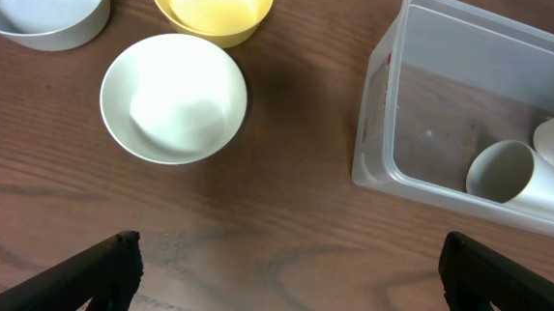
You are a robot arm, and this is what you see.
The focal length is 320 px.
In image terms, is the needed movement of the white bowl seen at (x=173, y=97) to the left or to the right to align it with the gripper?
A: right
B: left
A: right
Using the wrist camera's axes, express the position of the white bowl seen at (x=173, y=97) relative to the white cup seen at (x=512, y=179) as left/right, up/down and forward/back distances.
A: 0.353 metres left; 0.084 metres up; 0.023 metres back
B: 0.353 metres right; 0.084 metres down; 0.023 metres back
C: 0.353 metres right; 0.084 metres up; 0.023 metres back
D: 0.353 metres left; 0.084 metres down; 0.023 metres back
A: 0.353 metres left; 0.084 metres up; 0.023 metres back
